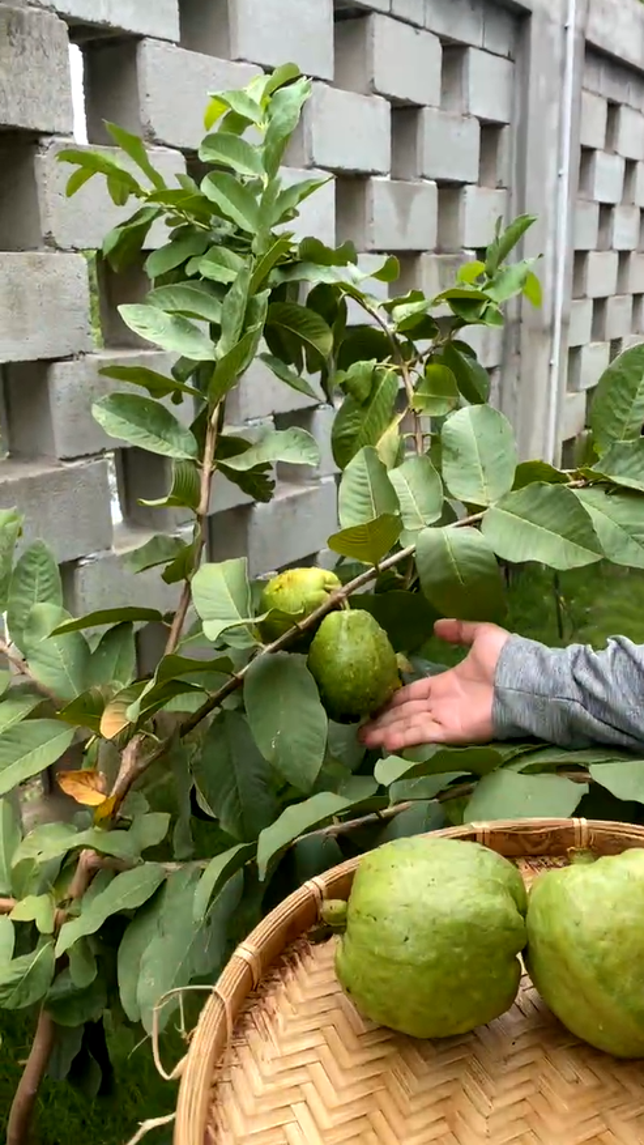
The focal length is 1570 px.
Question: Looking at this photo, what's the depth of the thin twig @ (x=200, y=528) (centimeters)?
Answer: ~118.2 centimeters

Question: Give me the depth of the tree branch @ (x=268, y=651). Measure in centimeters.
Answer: ~111.2 centimeters

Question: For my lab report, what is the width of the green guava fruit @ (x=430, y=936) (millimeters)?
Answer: ~115 millimeters

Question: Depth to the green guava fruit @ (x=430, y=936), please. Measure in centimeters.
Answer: ~88.9 centimeters

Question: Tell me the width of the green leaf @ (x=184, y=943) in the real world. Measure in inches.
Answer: ~1.9 inches

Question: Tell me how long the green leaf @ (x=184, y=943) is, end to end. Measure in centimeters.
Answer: ~12.0 centimeters

